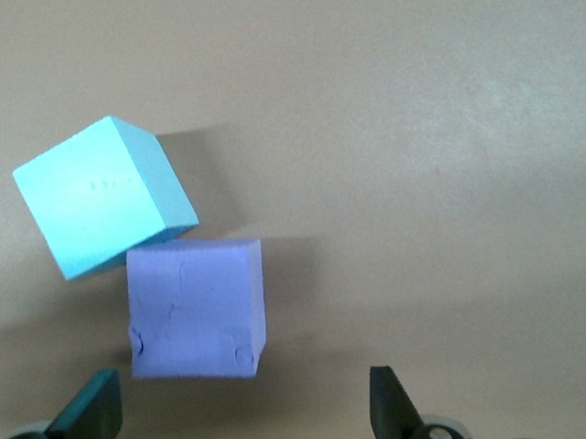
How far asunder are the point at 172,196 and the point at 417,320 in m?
0.156

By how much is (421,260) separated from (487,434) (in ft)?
0.353

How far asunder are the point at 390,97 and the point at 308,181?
0.219 feet

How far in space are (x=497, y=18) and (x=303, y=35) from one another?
10.8cm

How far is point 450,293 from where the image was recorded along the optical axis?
0.805 ft

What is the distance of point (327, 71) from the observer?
24.6 cm

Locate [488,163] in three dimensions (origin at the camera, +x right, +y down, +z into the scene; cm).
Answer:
(10.9, -3.2, 24.2)

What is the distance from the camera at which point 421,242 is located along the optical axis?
0.805 ft

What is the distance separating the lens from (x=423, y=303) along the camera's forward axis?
0.808 feet

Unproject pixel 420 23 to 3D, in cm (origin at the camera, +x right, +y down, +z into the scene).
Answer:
(7.2, -11.1, 24.1)

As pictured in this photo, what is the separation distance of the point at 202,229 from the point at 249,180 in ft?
0.135

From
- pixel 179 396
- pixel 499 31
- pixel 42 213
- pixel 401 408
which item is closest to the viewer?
pixel 401 408

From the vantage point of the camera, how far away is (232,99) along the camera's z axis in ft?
0.821

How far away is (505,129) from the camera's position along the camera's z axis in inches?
9.46

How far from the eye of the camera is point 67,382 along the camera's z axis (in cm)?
26.4

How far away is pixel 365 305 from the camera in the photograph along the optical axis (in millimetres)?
248

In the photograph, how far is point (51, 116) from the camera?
0.258 m

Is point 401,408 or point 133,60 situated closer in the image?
point 401,408

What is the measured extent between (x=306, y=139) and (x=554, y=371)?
19.3cm

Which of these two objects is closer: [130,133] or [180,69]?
[130,133]

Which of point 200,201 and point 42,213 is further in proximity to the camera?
point 200,201

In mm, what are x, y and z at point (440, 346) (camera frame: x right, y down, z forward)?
(84, 73, 247)

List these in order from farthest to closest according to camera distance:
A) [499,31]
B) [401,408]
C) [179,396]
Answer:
[179,396] > [499,31] > [401,408]
